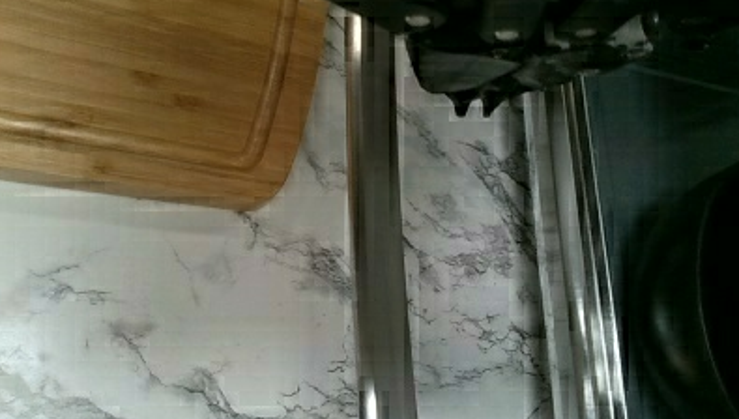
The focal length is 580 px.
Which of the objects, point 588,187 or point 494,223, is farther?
point 494,223

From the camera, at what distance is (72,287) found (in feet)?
0.826

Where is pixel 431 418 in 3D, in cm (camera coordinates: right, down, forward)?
(3.2, 10.9, 30.2)

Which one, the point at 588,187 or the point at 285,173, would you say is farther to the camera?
the point at 588,187

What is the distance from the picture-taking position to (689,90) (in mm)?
387

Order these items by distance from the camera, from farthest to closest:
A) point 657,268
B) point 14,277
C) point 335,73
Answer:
point 335,73 > point 657,268 > point 14,277

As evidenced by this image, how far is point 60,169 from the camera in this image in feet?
0.797

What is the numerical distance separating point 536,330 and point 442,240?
0.257 ft

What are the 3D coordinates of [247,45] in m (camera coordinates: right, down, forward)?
(-0.060, -0.081, 0.288)

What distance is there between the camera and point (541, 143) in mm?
335

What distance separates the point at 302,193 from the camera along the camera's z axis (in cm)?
30.3

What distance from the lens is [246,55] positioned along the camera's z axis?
28.6 centimetres

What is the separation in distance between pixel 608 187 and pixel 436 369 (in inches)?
5.61

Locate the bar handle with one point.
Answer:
(376,268)

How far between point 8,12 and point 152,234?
0.112 m

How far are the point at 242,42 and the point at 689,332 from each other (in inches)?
10.00

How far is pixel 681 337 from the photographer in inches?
10.73

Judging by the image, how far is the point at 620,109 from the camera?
35.4cm
